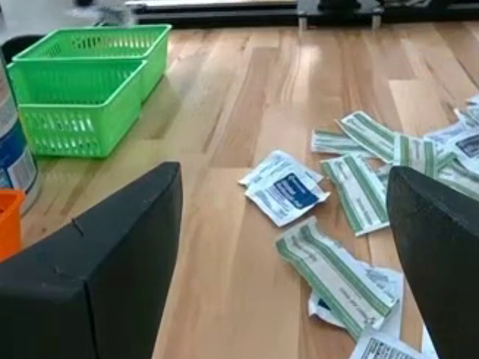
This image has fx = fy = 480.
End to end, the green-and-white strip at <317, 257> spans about 87 millimetres.
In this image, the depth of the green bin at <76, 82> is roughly 522 millimetres.
